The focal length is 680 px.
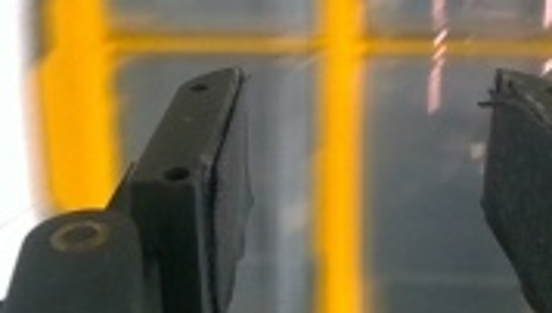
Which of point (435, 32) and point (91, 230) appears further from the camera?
point (435, 32)

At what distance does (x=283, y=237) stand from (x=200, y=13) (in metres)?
0.088

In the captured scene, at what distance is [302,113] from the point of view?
24.5 cm

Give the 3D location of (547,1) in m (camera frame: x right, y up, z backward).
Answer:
(0.093, 0.053, -0.223)

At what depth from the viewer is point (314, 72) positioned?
9.48 inches

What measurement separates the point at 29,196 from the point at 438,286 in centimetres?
15.6

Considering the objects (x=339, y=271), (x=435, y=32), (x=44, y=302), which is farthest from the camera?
(x=339, y=271)

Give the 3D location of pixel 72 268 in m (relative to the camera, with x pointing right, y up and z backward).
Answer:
(-0.020, -0.011, -0.070)

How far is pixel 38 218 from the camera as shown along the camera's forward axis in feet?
0.860

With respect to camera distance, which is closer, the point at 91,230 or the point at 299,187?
the point at 91,230

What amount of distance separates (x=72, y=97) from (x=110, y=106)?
1.4 cm

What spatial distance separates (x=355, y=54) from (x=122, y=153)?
0.098m

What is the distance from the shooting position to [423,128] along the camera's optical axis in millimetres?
243

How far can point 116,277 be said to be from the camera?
69 millimetres

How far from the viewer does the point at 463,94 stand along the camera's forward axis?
0.778ft

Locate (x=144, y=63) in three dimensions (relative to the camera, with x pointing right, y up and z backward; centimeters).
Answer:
(-4.9, 3.5, -25.2)

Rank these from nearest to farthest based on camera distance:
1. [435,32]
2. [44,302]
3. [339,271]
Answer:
[44,302], [435,32], [339,271]

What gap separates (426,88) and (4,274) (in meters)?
0.162

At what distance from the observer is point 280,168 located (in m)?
0.250

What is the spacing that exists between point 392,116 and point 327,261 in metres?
0.060

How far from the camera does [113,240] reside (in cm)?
7.5

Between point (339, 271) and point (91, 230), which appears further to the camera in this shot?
point (339, 271)

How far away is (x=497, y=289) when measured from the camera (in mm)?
251
